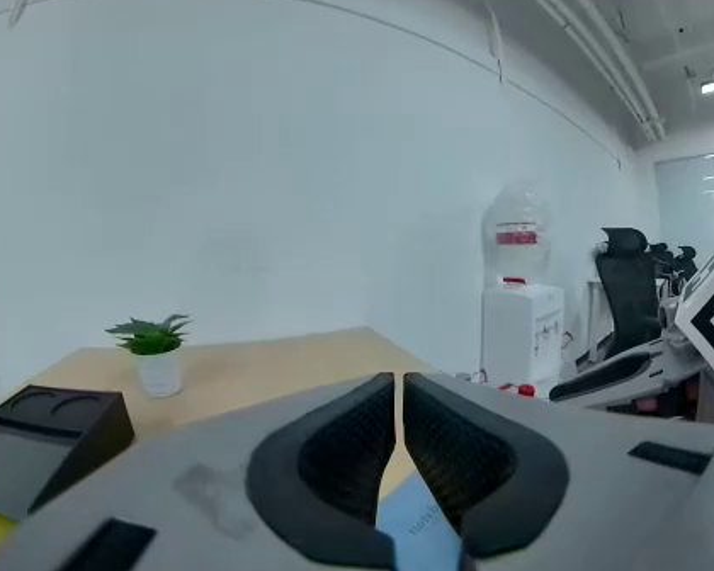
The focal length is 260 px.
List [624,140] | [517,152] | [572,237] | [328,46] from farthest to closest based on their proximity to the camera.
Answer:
1. [624,140]
2. [572,237]
3. [517,152]
4. [328,46]

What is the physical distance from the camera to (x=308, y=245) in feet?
2.731

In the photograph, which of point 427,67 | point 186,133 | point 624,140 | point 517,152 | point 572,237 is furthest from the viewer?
point 624,140

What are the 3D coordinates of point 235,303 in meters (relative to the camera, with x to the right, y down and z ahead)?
(-0.374, 0.060, 0.777)

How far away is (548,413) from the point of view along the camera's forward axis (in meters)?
0.063

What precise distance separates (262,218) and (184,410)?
0.560m

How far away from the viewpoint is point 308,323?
0.862 m

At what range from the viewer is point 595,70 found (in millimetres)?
1602

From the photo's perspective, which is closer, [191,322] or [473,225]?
[191,322]

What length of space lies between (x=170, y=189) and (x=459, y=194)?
1.089m

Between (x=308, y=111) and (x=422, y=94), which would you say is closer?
(x=308, y=111)

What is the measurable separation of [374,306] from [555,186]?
4.848 feet

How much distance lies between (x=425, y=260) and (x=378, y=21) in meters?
1.116

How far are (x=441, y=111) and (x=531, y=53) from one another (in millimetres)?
1326

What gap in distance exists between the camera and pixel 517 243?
37.47 inches

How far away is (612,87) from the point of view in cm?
130.9

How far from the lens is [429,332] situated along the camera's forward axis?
1039 millimetres

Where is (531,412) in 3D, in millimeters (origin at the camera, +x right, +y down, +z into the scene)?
(52, 41, 66)

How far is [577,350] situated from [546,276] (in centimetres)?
122.8

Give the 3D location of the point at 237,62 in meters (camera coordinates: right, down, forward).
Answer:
(-0.442, -0.739, 0.659)

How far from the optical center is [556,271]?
137.8 cm

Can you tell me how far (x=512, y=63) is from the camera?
110.9cm

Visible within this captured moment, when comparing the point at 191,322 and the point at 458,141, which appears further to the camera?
the point at 458,141
